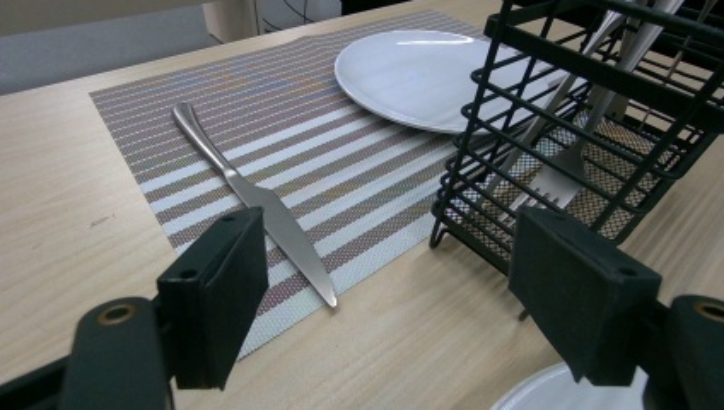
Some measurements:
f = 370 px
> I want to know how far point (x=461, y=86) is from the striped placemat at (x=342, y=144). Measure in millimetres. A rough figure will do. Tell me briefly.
About 149 millimetres, straight-line.
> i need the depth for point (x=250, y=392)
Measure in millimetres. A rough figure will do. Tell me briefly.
Somewhere near 165 millimetres.
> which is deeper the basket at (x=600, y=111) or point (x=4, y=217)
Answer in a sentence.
Point (x=4, y=217) is farther.
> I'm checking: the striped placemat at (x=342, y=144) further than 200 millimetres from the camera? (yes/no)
yes
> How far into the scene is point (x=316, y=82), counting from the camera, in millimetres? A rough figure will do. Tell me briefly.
362 millimetres or so.
